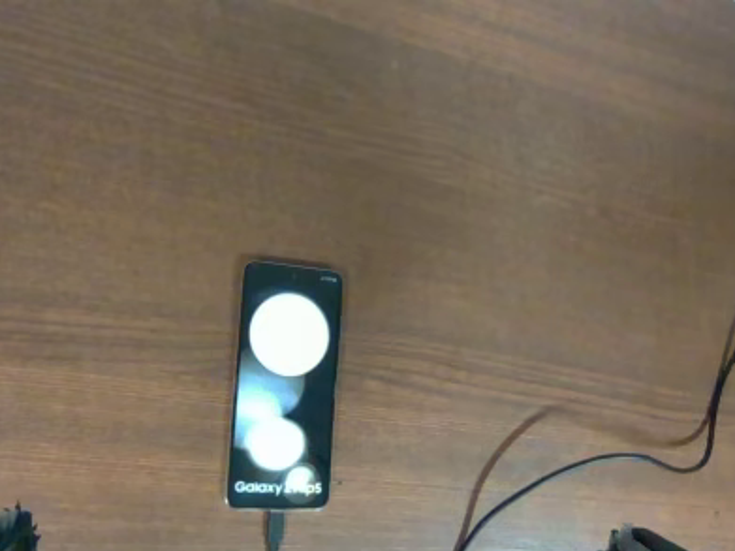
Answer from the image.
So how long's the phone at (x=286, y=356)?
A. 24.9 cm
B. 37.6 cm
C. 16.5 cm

C

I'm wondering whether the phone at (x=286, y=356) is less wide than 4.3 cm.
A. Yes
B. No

B

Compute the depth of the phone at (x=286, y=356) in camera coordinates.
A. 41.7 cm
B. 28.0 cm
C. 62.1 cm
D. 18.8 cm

A

